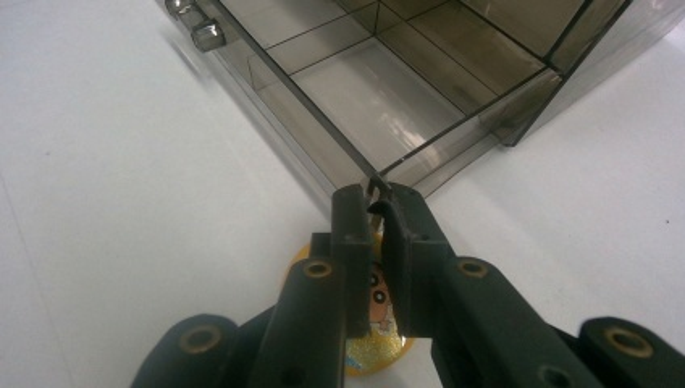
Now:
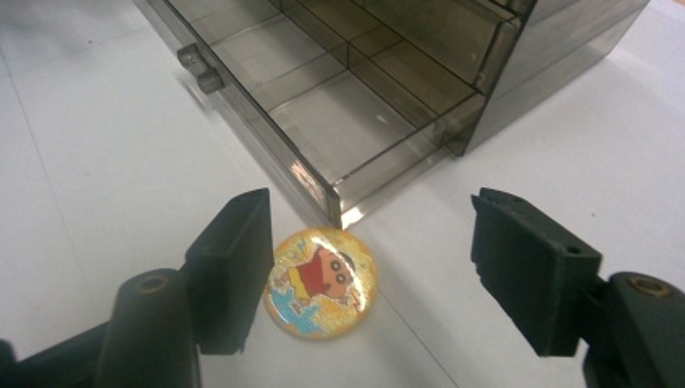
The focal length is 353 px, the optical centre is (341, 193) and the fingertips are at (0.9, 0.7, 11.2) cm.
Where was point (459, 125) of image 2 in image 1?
[518, 108]
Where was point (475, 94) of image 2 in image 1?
[546, 70]
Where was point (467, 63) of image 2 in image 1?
[542, 30]
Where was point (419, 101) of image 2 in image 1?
[471, 76]
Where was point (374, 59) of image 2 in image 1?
[412, 21]
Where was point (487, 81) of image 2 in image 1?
[570, 52]
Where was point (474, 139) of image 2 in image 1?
[532, 126]
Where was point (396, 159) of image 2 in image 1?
[438, 147]
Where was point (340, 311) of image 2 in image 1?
[379, 339]
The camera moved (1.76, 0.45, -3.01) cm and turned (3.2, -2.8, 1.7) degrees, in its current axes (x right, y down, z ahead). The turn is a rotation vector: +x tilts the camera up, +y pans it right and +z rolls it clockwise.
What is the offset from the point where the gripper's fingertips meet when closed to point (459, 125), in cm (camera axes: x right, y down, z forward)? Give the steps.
In image 1: (518, 108)
Lens distortion: small
Without the rotation = (518, 108) rotated by (-3.2, 2.8, -1.7) degrees = (535, 121)
Shift in x = 535 - 459 = 76 px
Pixels from centre = 535 - 341 = 194 px
Depth = (focal length · move right - pixels from centre · move ahead) / shift = (353 · 1.76 - 194 · (-3.01)) / 76 = (621.28 - (-583.94)) / 76 = 1205.22 / 76 = 15.9 cm
Right of the camera = (x - centre x) · depth / focal length = (459 - 341) · 15.9 / 353 = 5.3 cm
Down from the camera = (y - centre y) · depth / focal length = (125 - 193) · 15.9 / 353 = -3.1 cm
Offset = (right, down, depth) - fingertips = (5.3, -3.1, 15.9) - (0.9, 0.7, 11.2) = (4.4, -3.8, 4.7) cm
Between the fingers? no
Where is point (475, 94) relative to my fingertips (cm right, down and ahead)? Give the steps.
In image 1: (546, 70)
Lens distortion: small
Without the rotation = (546, 70) rotated by (-3.2, 2.8, -1.7) degrees = (562, 82)
Shift in x = 562 - 475 = 87 px
Pixels from centre = 562 - 341 = 221 px
Depth = (focal length · move right - pixels from centre · move ahead) / shift = (353 · 1.76 - 221 · (-3.01)) / 87 = (621.28 - (-665.21)) / 87 = 1286.49 / 87 = 14.8 cm
Right of the camera = (x - centre x) · depth / focal length = (475 - 341) · 14.8 / 353 = 5.6 cm
Down from the camera = (y - centre y) · depth / focal length = (94 - 193) · 14.8 / 353 = -4.2 cm
Offset = (right, down, depth) - fingertips = (5.6, -4.2, 14.8) - (0.9, 0.7, 11.2) = (4.7, -4.9, 3.6) cm
Between the fingers? no
